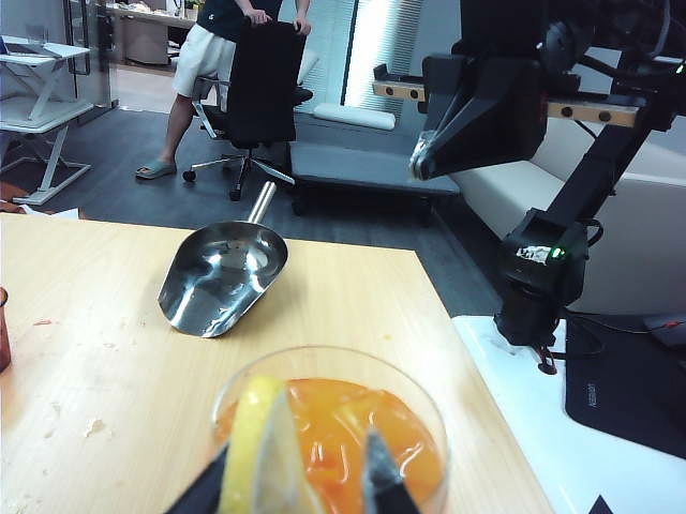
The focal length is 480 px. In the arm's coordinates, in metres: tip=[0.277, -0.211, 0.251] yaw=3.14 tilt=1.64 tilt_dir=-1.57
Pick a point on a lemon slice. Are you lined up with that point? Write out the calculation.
Lemon slice: at (265, 481)
Where the gripper would land, going straight down: (304, 489)
Gap right in the image ≈ -0.007 m
Gap up in the image ≈ -0.004 m
Image right, in the arm's axes = (cos(yaw), sin(yaw)) = (cos(3.14), sin(3.14)) = (-1.000, 0.002)
Image up, in the arm's axes = (-sin(yaw), cos(yaw)) = (-0.002, -1.000)
Move = gap right * image right + gap up * image up = -0.007 * (-1.000, 0.002) + (-0.004) * (-0.002, -1.000) = (0.007, 0.004) m
New position = tip + move = (0.277, -0.211) + (0.007, 0.004) = (0.284, -0.207) m
Length of the move = sqrt(0.007^2 + 0.004^2) = 0.008 m
Lined up (within 0.02 m)? 0.008 < 0.02, so yes
